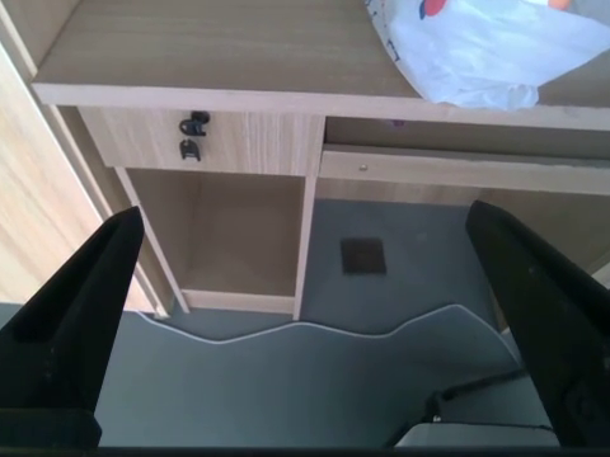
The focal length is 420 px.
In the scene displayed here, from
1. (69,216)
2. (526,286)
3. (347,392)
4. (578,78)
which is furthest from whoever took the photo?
(347,392)

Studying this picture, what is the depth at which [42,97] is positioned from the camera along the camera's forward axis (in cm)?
45.3

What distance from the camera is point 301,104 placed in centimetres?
46.0

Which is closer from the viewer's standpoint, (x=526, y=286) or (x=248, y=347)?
(x=526, y=286)

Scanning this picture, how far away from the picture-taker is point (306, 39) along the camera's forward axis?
0.508m

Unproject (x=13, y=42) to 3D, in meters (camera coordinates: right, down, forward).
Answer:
(-0.305, -0.195, 0.422)

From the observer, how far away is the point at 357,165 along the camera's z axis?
0.566 metres

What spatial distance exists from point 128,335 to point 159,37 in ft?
2.482

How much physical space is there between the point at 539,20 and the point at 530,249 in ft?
1.208

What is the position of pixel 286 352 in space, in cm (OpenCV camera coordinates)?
(-4.7, 29.5, 101.3)

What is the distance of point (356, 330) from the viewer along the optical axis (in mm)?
1060

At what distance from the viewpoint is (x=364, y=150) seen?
21.73 inches

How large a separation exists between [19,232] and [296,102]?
55.6 centimetres

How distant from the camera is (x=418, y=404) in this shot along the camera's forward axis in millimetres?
971

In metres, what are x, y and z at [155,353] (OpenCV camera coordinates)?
(-0.358, 0.300, 0.986)

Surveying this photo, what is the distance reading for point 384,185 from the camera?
1.243 m

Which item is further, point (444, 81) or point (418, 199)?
point (418, 199)

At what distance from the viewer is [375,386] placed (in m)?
0.986

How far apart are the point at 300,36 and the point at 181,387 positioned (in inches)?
30.82

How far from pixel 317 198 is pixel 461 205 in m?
0.422

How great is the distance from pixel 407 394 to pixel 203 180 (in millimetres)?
724

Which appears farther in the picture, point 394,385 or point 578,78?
point 394,385

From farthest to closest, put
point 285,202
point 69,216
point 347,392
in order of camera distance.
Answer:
1. point 285,202
2. point 347,392
3. point 69,216
